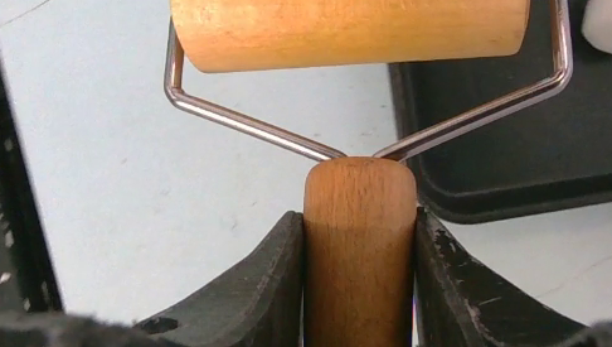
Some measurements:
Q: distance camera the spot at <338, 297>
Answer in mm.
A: 121
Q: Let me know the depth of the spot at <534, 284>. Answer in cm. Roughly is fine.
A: 32
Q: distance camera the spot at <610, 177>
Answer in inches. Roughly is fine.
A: 13
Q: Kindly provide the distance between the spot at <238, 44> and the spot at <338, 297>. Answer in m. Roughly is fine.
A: 0.07
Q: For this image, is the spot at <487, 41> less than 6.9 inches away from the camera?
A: Yes.
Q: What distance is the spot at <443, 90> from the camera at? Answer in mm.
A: 322
